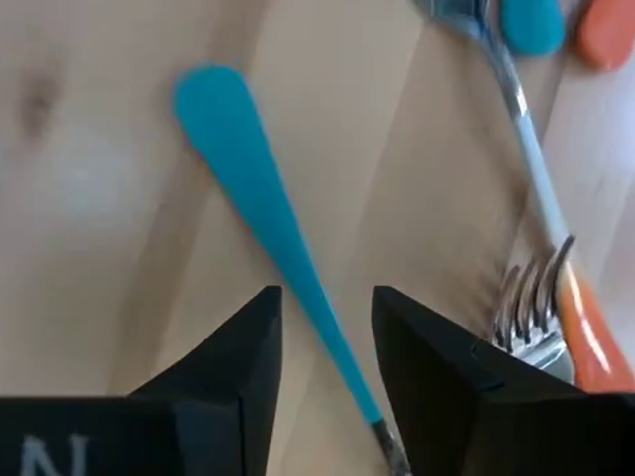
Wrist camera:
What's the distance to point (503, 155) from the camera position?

~0.143 m

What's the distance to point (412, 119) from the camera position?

~0.133 m

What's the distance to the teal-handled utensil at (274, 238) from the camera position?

~0.122 m

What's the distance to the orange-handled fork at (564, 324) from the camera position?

~0.148 m

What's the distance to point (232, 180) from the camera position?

~0.117 m

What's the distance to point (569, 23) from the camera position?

~0.144 m

